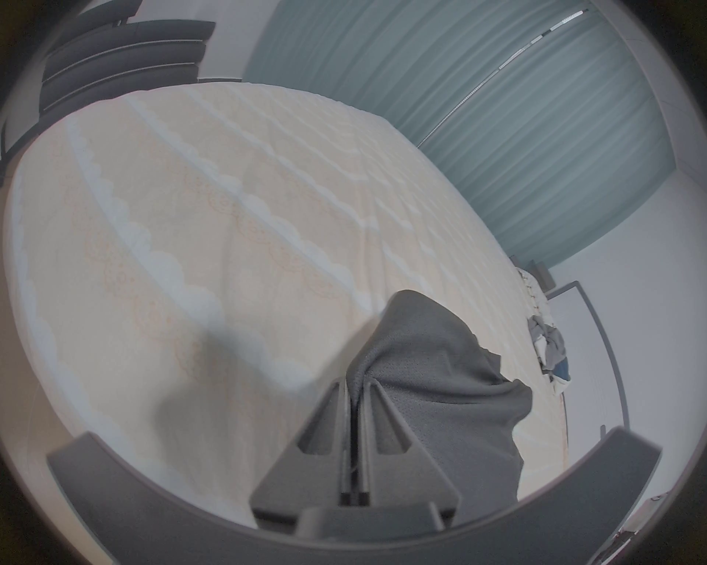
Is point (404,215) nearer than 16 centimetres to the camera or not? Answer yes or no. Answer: No.
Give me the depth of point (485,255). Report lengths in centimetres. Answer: 53.1 centimetres.
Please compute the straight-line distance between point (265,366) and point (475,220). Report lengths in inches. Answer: 40.5 inches.
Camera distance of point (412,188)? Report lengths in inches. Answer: 14.4 inches.
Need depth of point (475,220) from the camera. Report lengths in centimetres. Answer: 80.7 centimetres.
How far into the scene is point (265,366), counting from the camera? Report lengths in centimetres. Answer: 8.0 centimetres.
